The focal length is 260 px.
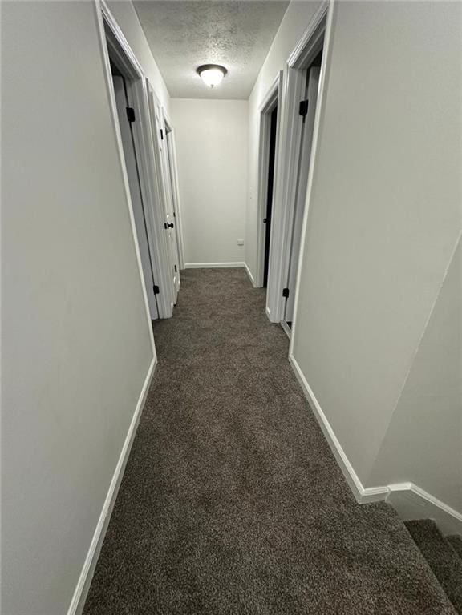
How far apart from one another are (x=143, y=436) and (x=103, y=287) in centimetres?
91

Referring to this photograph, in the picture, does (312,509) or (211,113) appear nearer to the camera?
(312,509)

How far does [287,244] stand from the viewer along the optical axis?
2377 millimetres

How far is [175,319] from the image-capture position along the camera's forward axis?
2822 mm

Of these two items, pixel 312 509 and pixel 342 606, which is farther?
pixel 312 509

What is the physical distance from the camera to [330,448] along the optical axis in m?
1.40

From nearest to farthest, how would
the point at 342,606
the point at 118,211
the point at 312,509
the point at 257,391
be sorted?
the point at 342,606
the point at 312,509
the point at 118,211
the point at 257,391

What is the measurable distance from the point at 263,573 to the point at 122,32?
2763 mm

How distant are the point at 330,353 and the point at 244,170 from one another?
3.55 meters

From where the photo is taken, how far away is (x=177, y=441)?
146 cm

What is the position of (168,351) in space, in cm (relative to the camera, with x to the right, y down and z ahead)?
(-56, 39, 226)

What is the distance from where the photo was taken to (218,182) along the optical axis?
13.2 ft

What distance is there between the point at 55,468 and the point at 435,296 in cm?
123

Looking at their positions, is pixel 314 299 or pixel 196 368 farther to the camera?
pixel 196 368

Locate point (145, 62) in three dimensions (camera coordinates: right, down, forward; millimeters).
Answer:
(-712, -2043, 2131)

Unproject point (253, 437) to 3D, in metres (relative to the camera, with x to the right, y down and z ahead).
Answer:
(0.13, 0.75, 1.47)

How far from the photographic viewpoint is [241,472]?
129cm

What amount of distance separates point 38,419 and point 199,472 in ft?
2.88

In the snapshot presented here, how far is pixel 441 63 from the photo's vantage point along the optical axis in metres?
0.67

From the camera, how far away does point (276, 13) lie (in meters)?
1.88

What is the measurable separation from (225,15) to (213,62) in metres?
0.77

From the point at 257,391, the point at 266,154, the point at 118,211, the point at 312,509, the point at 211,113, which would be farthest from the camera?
the point at 211,113

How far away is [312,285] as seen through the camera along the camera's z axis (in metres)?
1.60
